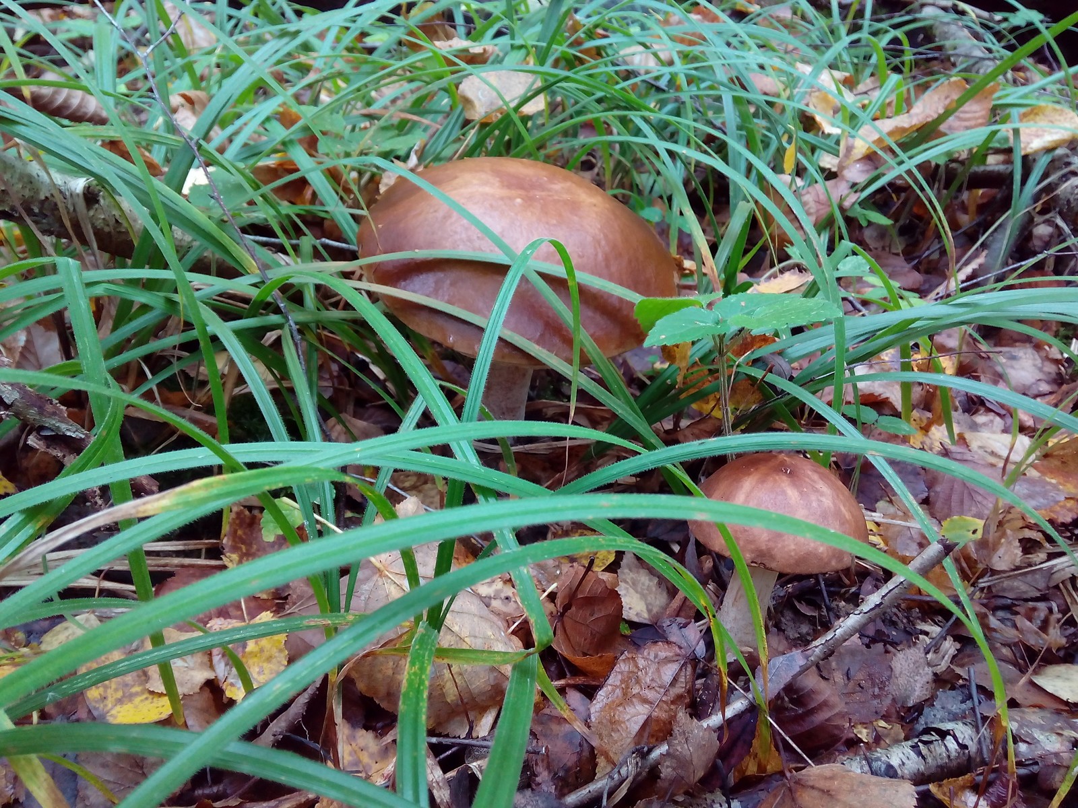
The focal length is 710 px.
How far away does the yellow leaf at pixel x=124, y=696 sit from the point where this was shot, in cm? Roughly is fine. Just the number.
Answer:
22
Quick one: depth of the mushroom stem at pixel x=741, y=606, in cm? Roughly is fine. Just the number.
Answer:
27
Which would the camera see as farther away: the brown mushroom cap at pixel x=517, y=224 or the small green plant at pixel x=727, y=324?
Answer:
brown mushroom cap
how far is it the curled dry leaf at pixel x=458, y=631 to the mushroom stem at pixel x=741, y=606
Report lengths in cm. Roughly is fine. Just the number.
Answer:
11
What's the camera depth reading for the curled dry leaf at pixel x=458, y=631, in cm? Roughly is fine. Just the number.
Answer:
24
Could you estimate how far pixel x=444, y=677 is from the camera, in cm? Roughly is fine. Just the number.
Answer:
23
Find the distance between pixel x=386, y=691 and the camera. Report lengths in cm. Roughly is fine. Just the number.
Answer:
23
